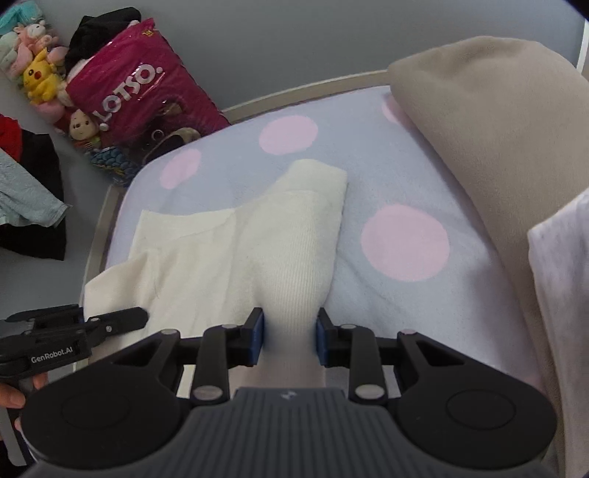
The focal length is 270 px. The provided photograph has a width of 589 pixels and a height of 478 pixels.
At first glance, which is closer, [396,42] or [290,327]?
[290,327]

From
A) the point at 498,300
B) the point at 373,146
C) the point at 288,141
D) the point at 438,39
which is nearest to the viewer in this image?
the point at 498,300

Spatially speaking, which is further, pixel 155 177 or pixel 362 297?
pixel 155 177

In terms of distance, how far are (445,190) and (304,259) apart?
15.3cm

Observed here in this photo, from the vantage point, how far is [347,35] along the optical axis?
2.645ft

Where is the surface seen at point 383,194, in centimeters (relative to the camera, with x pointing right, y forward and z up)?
(8.1, 22.7, 4.6)

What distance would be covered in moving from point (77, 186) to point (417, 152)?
1.219m

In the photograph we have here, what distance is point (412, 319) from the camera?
0.572 feet

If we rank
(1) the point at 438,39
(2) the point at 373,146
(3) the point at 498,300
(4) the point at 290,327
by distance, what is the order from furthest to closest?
(1) the point at 438,39
(2) the point at 373,146
(3) the point at 498,300
(4) the point at 290,327

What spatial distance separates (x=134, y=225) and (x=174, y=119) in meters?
0.672

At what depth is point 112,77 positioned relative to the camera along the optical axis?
0.605m

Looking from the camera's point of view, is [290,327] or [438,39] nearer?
[290,327]

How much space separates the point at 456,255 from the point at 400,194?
7.2cm

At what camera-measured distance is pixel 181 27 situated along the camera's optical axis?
2.368 feet

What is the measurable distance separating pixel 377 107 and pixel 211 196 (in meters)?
0.216

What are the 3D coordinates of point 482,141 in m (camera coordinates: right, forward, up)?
(0.151, 0.165, 0.083)

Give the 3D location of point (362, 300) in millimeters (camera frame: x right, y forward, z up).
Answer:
(52, 192, -38)

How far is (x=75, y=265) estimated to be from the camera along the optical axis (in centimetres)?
83.9

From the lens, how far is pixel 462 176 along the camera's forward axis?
0.186 m

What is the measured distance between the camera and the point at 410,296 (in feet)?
0.596

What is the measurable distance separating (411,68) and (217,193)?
24.9 cm

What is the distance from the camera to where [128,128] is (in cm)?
75.9

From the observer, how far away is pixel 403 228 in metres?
0.207
